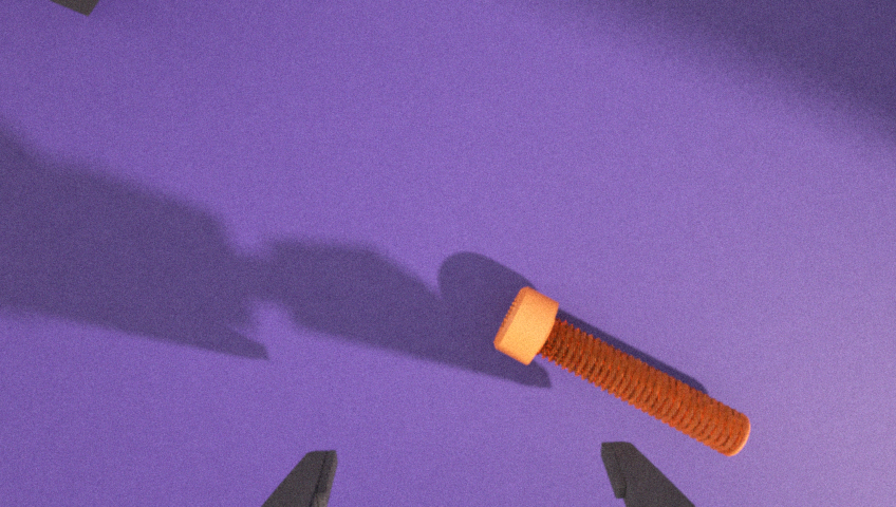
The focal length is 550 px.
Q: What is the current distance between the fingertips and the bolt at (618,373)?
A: 0.043 m
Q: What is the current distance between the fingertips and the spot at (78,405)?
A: 0.134 m
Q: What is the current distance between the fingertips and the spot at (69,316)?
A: 0.138 m
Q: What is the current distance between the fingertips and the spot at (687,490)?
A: 0.065 m
